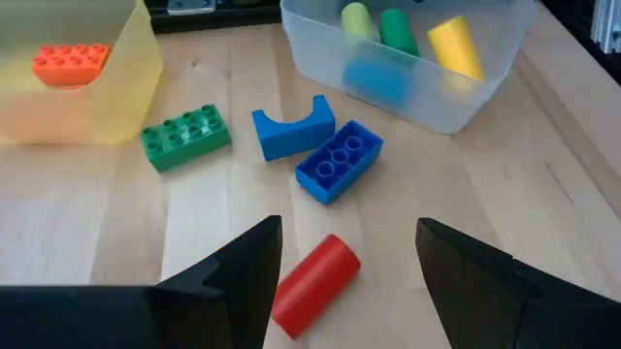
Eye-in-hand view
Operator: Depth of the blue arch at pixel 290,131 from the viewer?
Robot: 23.5 cm
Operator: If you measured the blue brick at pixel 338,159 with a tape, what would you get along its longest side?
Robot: 6.7 cm
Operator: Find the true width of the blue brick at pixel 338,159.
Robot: 3.6 cm
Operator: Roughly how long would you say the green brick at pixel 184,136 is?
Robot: 6.4 cm
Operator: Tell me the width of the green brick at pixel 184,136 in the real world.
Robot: 3.6 cm
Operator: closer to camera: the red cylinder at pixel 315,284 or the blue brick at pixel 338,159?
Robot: the red cylinder
